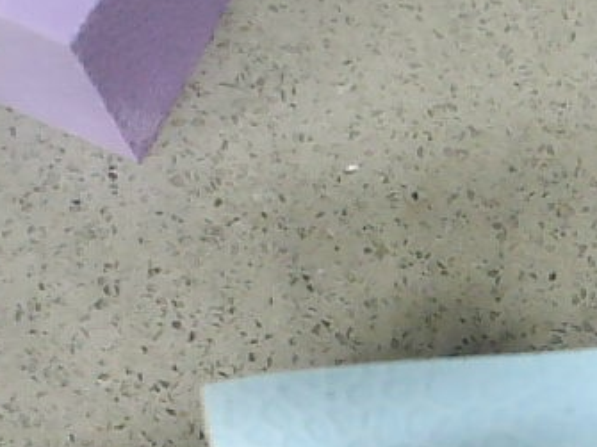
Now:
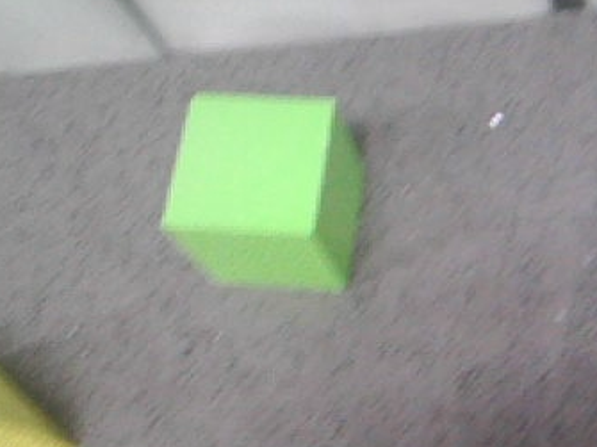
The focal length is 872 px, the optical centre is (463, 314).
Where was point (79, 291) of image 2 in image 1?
out of view
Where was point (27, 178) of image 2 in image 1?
out of view
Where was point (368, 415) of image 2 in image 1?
out of view
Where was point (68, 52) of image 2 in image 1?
out of view
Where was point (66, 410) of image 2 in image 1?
out of view
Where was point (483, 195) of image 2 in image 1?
out of view
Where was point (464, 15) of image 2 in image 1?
out of view
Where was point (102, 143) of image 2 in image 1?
out of view
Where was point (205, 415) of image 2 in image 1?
out of view
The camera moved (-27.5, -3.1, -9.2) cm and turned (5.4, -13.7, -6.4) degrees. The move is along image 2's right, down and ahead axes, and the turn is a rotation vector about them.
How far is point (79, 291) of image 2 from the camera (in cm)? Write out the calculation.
Match in image 1: out of view, so can't triangulate
Depth by eye ≈ 40.0 cm
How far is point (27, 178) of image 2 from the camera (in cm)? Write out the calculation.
Match in image 1: out of view, so can't triangulate
Depth by eye ≈ 42.4 cm
